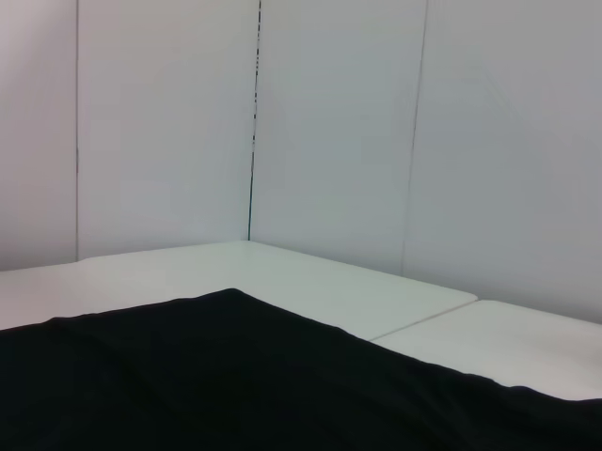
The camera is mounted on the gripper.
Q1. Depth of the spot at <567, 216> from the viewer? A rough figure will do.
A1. 91 cm.

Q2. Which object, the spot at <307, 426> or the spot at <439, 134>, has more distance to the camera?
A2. The spot at <439, 134>.

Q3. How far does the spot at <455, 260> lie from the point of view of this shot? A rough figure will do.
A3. 104 cm.

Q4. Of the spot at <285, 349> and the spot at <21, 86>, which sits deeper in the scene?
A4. The spot at <21, 86>.

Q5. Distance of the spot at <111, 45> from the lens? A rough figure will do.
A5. 104 cm.

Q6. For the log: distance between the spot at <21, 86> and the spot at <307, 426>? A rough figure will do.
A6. 77 cm.

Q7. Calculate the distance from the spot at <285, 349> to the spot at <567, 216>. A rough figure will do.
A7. 54 cm.

